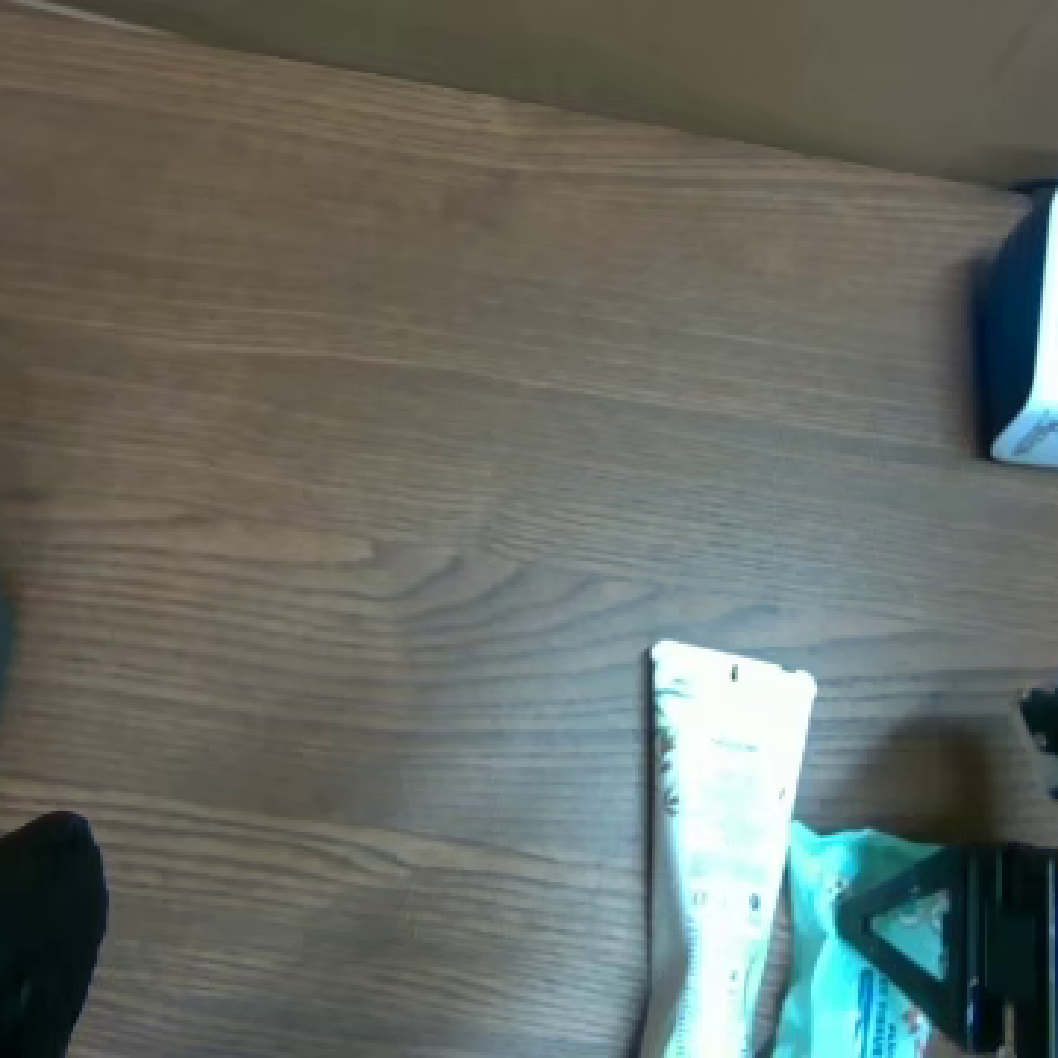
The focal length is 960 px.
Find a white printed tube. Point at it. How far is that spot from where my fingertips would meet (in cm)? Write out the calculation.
Where the fingertips would meet: pixel (580, 869), depth ≈ 9.5 cm
White printed tube: pixel (733, 700), depth ≈ 41.9 cm
Ahead = object depth - fingertip depth = 41.9 - 9.5 = 32.4 cm
Right of the fingertips ≈ 6.4 cm
Down from the fingertips ≈ 4.0 cm
Straight-line distance = √(ahead² + right² + down²) = √(32.4² + 6.4² + 4.0²) = 33.3 cm
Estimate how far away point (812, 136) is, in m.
0.52
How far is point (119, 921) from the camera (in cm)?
37.9
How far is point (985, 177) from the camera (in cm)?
52.7
